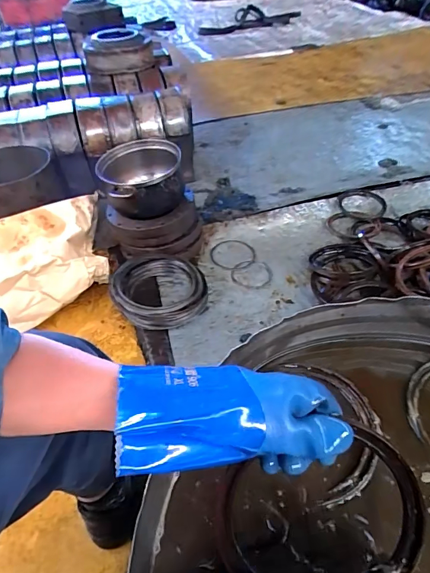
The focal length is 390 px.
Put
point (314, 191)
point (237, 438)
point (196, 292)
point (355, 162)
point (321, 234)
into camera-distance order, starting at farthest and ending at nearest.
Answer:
point (355, 162), point (314, 191), point (321, 234), point (196, 292), point (237, 438)

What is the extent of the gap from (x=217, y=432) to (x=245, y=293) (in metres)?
0.725

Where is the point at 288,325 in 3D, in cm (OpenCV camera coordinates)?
(9.6, 5.1, 50.8)

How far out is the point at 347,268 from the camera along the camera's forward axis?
1.088m

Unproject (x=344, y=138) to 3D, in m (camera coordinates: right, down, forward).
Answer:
(0.595, -0.677, 1.806)

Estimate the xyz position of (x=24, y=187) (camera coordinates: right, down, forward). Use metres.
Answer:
(-0.499, -0.260, 1.035)

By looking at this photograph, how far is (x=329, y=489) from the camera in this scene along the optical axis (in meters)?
0.427

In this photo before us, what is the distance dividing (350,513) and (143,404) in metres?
0.279

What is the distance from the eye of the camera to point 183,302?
2.918ft

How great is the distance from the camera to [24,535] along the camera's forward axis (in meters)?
0.669

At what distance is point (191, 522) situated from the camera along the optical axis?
0.411 metres

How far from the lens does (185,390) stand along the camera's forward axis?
0.312m

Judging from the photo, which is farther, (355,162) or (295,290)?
(355,162)

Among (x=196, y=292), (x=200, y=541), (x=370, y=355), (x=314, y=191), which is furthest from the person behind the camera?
(x=314, y=191)

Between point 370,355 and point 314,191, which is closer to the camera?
point 370,355

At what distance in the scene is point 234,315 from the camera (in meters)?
0.963

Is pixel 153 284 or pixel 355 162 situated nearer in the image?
pixel 153 284

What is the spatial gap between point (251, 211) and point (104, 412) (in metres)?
1.043

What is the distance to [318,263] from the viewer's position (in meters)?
1.085

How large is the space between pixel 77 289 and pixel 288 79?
7.135 feet

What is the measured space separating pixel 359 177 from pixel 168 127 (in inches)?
28.76

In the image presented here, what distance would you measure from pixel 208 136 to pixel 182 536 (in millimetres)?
1628

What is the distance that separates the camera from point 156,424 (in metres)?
0.283
